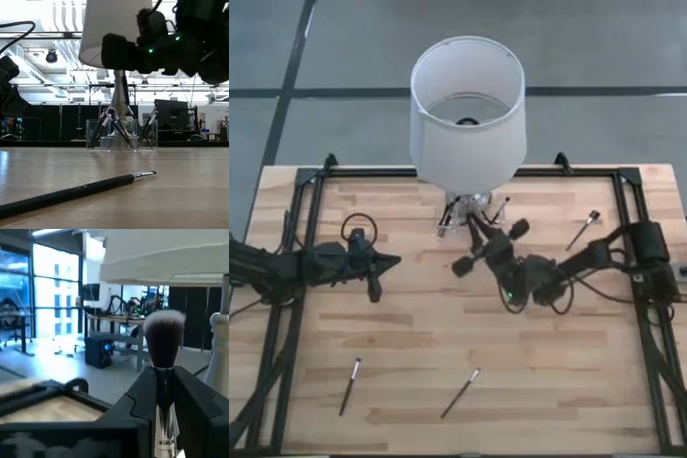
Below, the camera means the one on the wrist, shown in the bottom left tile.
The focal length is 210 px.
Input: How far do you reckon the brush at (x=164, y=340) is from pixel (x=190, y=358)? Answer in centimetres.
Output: ~434.9 cm.
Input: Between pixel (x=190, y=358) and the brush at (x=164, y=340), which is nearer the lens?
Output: The brush at (x=164, y=340).
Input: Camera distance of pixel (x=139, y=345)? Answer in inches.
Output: ~133.0 in.
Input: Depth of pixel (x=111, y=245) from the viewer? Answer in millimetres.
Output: ~188 mm.
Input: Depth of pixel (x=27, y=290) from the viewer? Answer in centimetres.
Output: ~465.2 cm.
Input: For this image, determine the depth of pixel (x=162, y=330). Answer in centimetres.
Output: ~9.1 cm.
